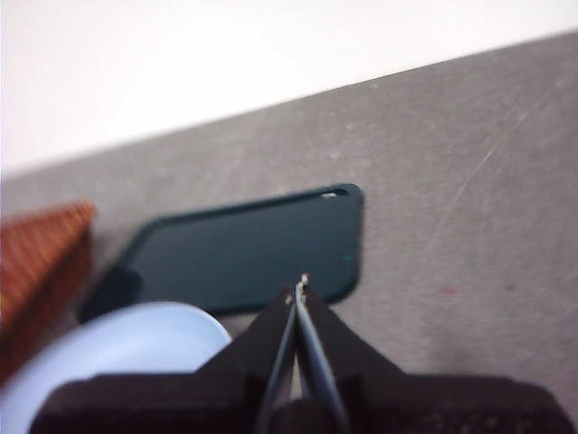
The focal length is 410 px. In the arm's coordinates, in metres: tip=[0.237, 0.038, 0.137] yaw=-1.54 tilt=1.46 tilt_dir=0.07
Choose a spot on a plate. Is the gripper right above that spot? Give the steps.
Plate: at (118, 362)
Going straight down, the gripper lands: below the image
Offset right in the image ≈ -0.177 m
Offset up in the image ≈ 0.132 m
Image right, in the arm's axes = (cos(yaw), sin(yaw)) = (cos(-1.54), sin(-1.54)) = (0.031, -1.000)
Image up, in the arm's axes = (-sin(yaw), cos(yaw)) = (1.000, 0.031)
Move = offset right × image right + offset up × image up = -0.177 × (0.031, -1.000) + 0.132 × (1.000, 0.031) = (0.127, 0.181) m
Target = tip + move = (0.237, 0.038) + (0.127, 0.181) = (0.364, 0.219) m
Length of the move = √(0.127² + 0.181²) = 0.221 m
Lined up (within 0.02 m)? 0.221 ≥ 0.02, so no
